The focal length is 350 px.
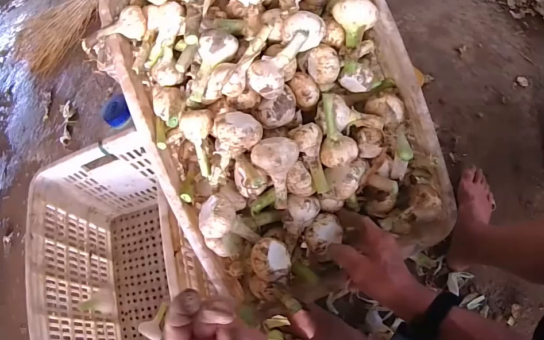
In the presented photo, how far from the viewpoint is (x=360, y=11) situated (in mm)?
390

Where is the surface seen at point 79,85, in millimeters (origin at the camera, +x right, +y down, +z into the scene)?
(-769, -322, 1220)

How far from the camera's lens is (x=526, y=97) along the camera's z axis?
2.467 ft

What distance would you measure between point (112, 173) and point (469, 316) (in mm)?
694

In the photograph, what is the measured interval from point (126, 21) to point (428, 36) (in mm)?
808

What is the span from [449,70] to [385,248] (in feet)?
2.146

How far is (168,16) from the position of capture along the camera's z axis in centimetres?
39.8

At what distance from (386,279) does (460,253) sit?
345mm

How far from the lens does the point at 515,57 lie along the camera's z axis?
810mm

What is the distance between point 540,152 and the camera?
0.689 m

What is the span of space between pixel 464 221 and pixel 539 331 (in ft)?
0.957

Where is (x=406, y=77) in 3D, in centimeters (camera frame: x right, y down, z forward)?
(17.7, -12.3, 43.2)

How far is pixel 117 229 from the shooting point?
87.3cm

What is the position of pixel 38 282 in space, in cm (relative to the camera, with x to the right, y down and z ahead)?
(-46.7, 22.6, 56.3)

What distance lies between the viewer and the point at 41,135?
116.0 cm

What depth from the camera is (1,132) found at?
1270 mm

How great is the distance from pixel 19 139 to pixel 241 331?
1446mm

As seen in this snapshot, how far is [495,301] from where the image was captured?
1.962 ft
